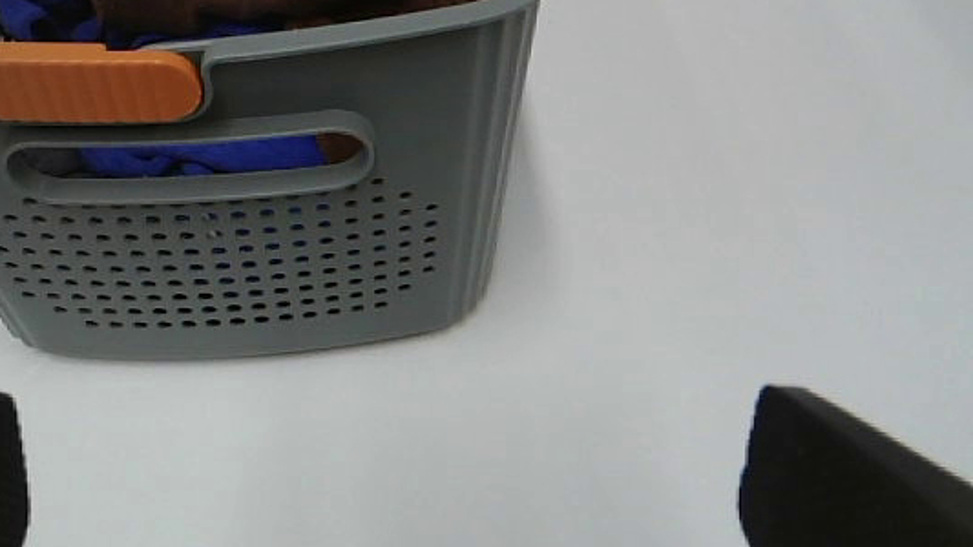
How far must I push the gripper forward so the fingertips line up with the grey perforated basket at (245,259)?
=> 8.6 inches.
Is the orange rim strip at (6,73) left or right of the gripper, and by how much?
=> 4.2 inches left.
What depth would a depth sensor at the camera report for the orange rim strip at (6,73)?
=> 10.3 inches.
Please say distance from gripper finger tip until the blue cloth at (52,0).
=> 16.8 inches.
